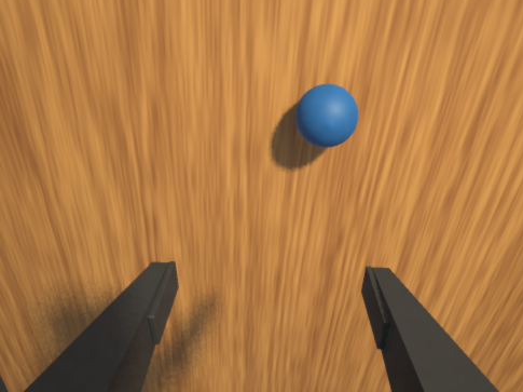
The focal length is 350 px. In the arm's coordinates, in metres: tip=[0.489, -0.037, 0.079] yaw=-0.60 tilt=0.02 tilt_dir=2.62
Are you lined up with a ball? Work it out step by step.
Ball: at (327, 116)
Spot straight below the gripper: (279, 137)
Gap right in the picture ≈ 0.032 m
Gap up in the picture ≈ 0.033 m
Picture right, in the arm's axes = (cos(yaw), sin(yaw)) = (cos(-0.60), sin(-0.60)) = (0.825, -0.565)
Picture up, in the arm's axes = (-sin(yaw), cos(yaw)) = (0.565, 0.825)
Move = gap right · picture right + gap up · picture up = 0.032 · (0.825, -0.565) + 0.033 · (0.565, 0.825) = (0.045, 0.009) m
New position = tip + move = (0.489, -0.037) + (0.045, 0.009) = (0.534, -0.028) m
Distance to move = √(0.045² + 0.009²) = 0.046 m
Lined up (within 0.02 m)? 0.046 ≥ 0.02, so no
